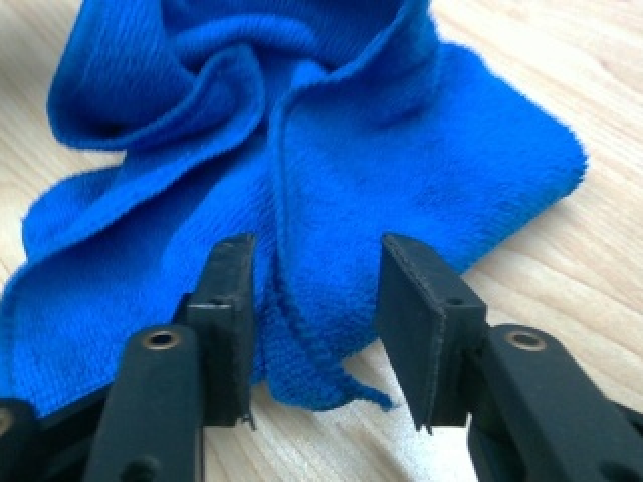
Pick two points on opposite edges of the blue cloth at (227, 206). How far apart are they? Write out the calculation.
True size ~ 17.6 cm
Endpoints: (33, 206), (547, 206)
Apparent size = 547 - 33 = 514 px
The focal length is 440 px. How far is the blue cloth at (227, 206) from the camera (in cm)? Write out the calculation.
Distance from the camera = focal length * true size / apparent size = 440 * 17.6 / 514 = 15.1 cm
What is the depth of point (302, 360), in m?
0.097
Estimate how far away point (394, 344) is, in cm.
8.8
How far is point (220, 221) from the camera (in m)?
0.127
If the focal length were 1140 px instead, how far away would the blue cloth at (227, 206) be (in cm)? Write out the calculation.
Distance from the camera = focal length * true size / apparent size = 1140 * 17.6 / 514 = 39.0 cm
